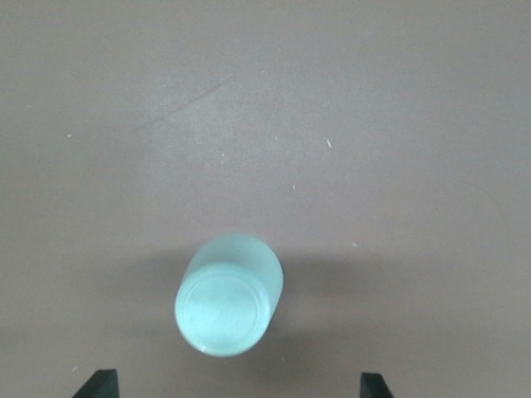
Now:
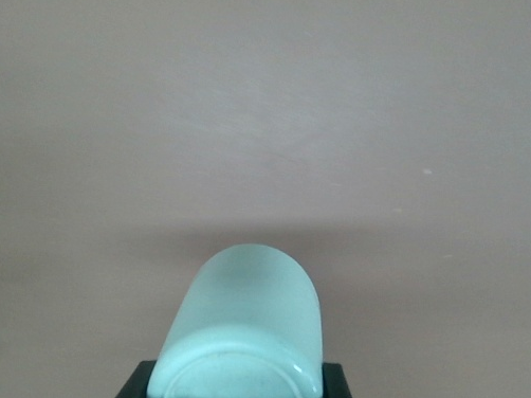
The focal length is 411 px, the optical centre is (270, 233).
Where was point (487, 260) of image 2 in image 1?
[394, 255]
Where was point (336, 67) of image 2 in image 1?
[218, 18]
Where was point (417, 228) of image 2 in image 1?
[311, 211]
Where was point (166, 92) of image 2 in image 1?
[21, 38]
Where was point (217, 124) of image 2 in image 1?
[79, 78]
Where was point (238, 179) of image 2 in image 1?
[102, 143]
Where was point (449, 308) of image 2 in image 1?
[348, 310]
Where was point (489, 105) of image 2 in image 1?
[396, 70]
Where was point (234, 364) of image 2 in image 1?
moved
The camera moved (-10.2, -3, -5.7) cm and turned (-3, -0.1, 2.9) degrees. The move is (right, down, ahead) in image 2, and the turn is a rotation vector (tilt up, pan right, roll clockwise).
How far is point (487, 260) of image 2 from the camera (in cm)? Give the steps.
Same point in image 1: (394, 255)
Lens distortion: small
Without the rotation = (394, 255) rotated by (3, 0.1, -2.9) degrees = (395, 227)
Parallax in x = 395 − 487 = -92 px
Pixels from centre = 395 − 270 = 125 px
Depth = (focal length × move right − pixels from centre × move ahead) ÷ parallax = (411 × (-10.2) − 125 × (-5.7)) ÷ (-92) = (-4192.2 − (-712.5)) ÷ (-92) = -3479.7 ÷ (-92) = 37.8 cm
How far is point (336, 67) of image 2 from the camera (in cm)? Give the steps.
Same point in image 1: (218, 18)
Lens distortion: small
Without the rotation = (218, 18) rotated by (3, 0.1, -2.9) degrees = (206, -7)
Parallax in x = 206 − 336 = -130 px
Pixels from centre = 206 − 270 = -64 px
Depth = (focal length × move right − pixels from centre × move ahead) ÷ parallax = (411 × (-10.2) − (-64) × (-5.7)) ÷ (-130) = (-4192.2 − 364.8) ÷ (-130) = -4557 ÷ (-130) = 35.1 cm
